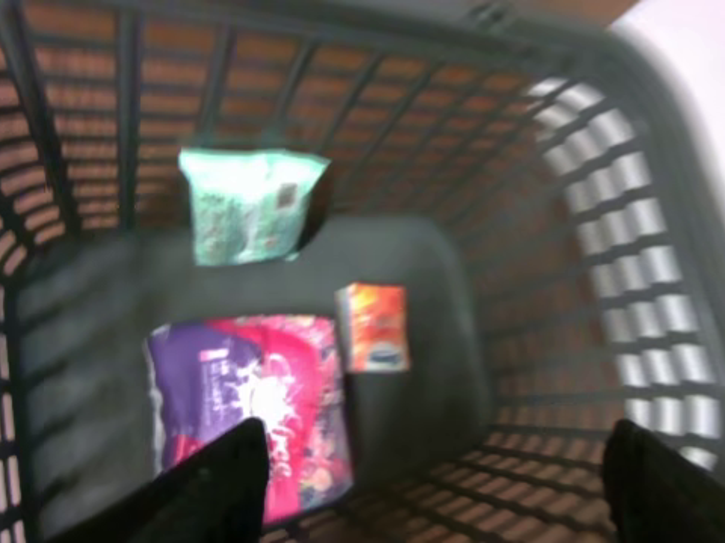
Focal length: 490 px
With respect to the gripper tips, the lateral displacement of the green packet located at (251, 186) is 112 millimetres to the left.
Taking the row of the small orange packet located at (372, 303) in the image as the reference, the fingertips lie below it.
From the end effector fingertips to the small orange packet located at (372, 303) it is 322 millimetres.
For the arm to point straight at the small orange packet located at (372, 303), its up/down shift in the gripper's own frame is 133 millimetres down.
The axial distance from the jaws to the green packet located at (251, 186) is 223 millimetres.
